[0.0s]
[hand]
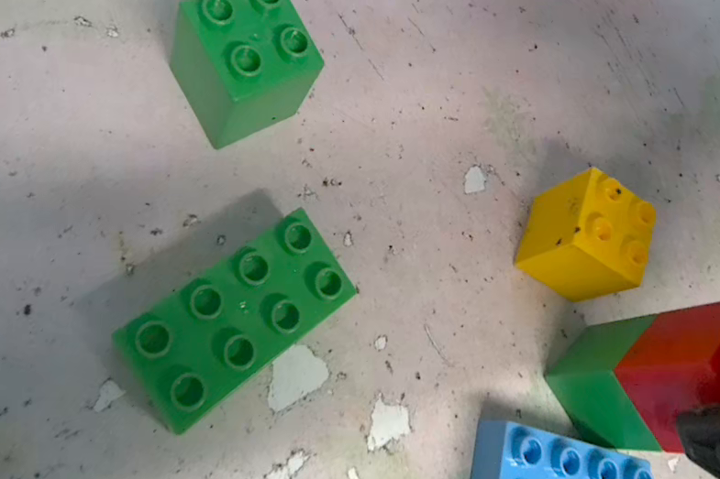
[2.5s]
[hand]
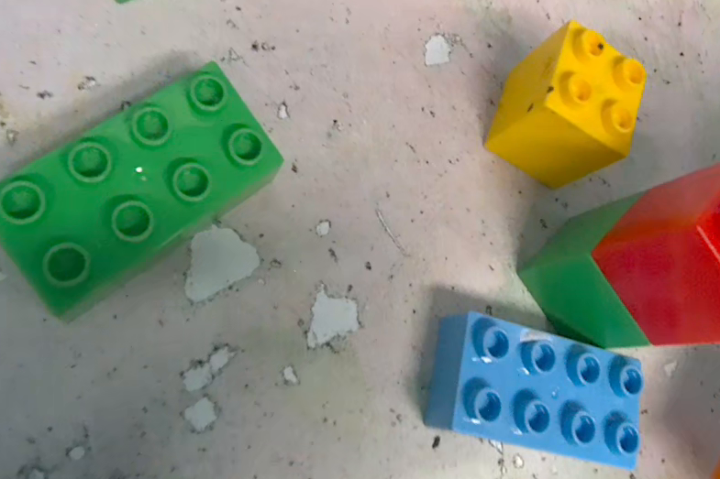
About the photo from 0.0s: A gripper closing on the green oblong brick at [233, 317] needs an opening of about 1.2 in.
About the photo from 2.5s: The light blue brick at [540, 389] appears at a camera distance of 7.0 in.
